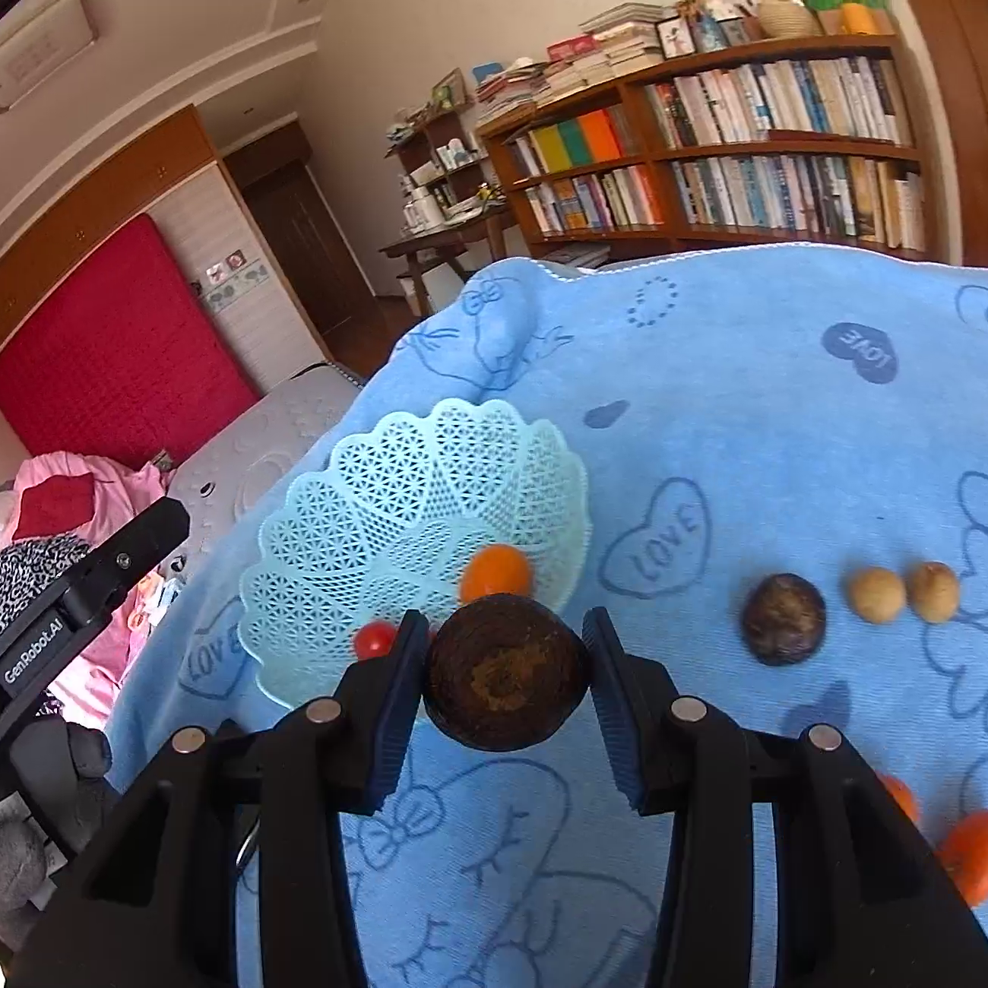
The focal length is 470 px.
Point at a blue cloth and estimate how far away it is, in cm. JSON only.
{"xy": [820, 413], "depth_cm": 24.8}
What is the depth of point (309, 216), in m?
4.411
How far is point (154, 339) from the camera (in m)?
2.354
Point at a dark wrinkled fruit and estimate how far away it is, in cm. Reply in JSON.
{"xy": [508, 670], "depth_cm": 10.3}
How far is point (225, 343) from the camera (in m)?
2.943
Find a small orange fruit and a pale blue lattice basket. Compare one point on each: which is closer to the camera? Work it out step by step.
Small orange fruit: at (499, 568), depth: about 23.3 cm
Pale blue lattice basket: at (372, 536), depth: about 31.7 cm
Comparison: 23.3 < 31.7
Answer: small orange fruit
